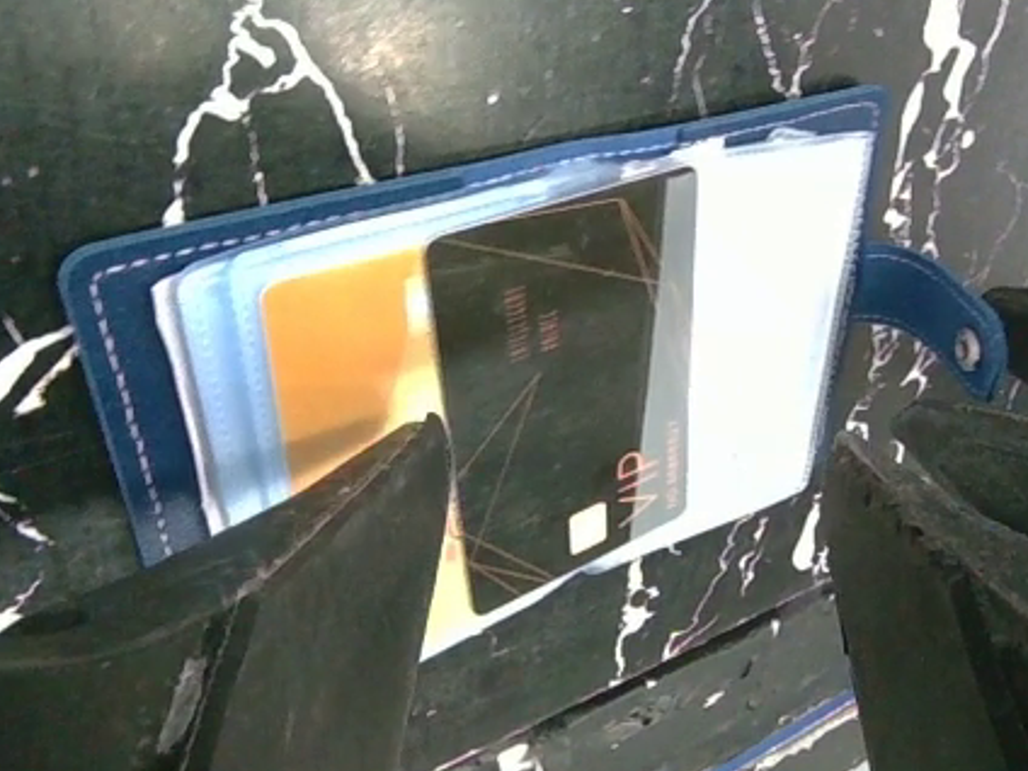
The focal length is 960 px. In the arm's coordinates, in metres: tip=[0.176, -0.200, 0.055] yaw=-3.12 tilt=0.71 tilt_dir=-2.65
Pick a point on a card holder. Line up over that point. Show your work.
Card holder: at (619, 311)
Going straight down, the gripper lands at: (524, 352)
Gap right in the picture ≈ 0.020 m
Gap up in the picture ≈ 0.002 m
Picture right, in the arm's axes = (cos(yaw), sin(yaw)) = (cos(-3.12), sin(-3.12)) = (-1.000, -0.022)
Picture up, in the arm's axes = (-sin(yaw), cos(yaw)) = (0.022, -1.000)
Move = gap right * picture right + gap up * picture up = 0.020 * (-1.000, -0.022) + 0.002 * (0.022, -1.000) = (-0.020, -0.002) m
Target = tip + move = (0.176, -0.200) + (-0.020, -0.002) = (0.156, -0.202) m
Distance to move = sqrt((-0.020)^2 + (-0.002)^2) = 0.02010 m
Lined up to begin with (within 0.02 m)? 0.02010 >= 0.02, so no
